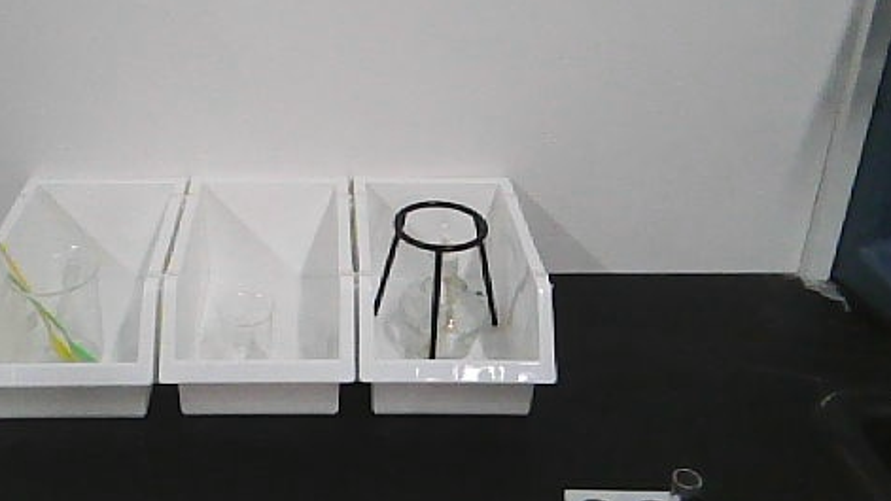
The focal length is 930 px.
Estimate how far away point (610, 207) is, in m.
0.933
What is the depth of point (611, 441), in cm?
75.1
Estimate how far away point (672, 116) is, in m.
0.897
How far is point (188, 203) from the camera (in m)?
0.877
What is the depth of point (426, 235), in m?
0.921
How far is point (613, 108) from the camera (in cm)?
88.7
